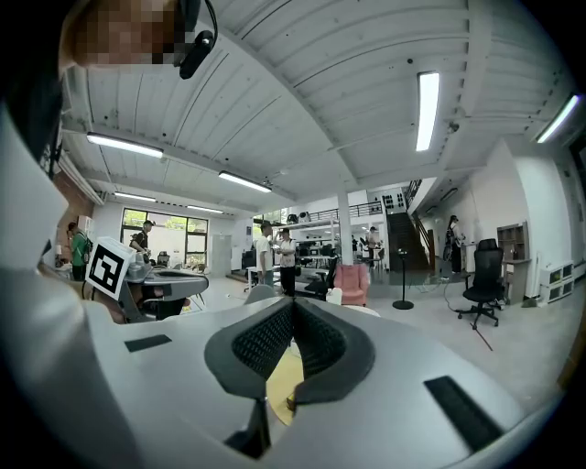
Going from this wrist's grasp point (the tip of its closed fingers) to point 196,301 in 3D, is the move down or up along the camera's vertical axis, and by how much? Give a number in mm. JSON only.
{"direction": "down", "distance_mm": 561}

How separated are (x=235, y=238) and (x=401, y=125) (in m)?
6.154

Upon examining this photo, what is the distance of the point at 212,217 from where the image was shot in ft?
17.751

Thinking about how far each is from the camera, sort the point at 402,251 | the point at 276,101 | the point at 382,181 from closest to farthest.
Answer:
the point at 276,101
the point at 402,251
the point at 382,181

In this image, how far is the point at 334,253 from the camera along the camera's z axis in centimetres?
269.6

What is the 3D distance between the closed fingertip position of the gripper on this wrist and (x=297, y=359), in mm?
671

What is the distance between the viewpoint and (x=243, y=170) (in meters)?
2.848

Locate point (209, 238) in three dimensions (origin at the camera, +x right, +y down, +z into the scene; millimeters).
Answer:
(-3550, 328, 5301)

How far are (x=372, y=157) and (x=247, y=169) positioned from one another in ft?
8.403

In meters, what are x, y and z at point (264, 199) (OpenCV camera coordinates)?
(-1.026, -1.080, 4.643)

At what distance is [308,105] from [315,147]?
878 mm

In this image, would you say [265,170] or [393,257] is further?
[393,257]

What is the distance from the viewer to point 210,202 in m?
4.132

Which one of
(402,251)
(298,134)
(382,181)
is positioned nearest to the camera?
(298,134)

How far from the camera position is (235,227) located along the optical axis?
5.807 meters

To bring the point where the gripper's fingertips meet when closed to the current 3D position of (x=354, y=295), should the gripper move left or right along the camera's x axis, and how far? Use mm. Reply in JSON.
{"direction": "right", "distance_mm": 1049}

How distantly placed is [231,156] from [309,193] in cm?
244.0

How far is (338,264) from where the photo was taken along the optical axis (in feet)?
9.690

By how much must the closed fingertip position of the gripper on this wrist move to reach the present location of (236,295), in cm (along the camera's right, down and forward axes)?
(-158.0, 173.4, 338.5)

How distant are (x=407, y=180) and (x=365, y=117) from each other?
6.512ft

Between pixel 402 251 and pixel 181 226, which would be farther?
pixel 181 226

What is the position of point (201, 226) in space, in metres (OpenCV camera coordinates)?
(-3.922, -0.173, 5.300)

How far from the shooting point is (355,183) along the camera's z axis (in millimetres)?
3100

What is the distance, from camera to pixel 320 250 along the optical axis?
3.304 m

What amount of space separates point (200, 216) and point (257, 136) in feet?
15.855

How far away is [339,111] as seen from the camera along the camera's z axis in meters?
1.408

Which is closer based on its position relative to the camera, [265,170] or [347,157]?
[347,157]
